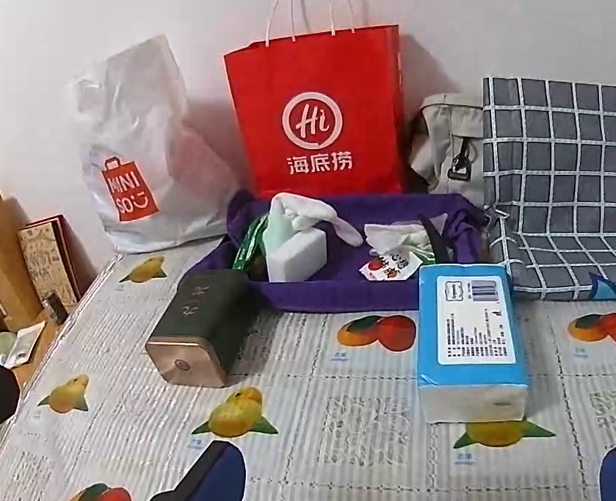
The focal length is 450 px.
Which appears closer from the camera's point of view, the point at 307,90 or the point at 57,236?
the point at 307,90

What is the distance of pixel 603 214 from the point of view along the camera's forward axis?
511 mm

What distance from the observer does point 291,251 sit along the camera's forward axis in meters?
0.538

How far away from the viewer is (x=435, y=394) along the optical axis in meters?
0.334

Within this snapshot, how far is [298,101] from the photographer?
610mm

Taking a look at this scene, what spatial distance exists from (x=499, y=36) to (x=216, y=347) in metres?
0.588

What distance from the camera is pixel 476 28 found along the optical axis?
60.3 cm

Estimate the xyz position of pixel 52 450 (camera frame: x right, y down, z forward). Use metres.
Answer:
(-0.306, 0.202, 0.420)

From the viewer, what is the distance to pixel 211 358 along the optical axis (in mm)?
430

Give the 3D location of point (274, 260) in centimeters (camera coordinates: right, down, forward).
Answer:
(-3.9, 1.1, 52.8)

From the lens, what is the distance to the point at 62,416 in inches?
18.18

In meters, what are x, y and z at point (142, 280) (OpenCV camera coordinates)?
(-0.257, 0.037, 0.664)

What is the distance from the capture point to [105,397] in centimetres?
47.6

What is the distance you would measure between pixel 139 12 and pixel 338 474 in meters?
0.776

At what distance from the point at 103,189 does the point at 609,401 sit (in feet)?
2.406

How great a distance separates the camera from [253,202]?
70.9 centimetres

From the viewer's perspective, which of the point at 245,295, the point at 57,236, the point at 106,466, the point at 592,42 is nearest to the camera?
the point at 106,466

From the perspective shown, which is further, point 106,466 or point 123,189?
point 123,189

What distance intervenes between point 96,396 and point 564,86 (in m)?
0.694

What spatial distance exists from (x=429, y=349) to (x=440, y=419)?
6.2 centimetres

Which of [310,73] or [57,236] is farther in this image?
[57,236]

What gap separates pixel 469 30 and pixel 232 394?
59.9cm

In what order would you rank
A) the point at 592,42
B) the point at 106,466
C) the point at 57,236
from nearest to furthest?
the point at 106,466, the point at 592,42, the point at 57,236
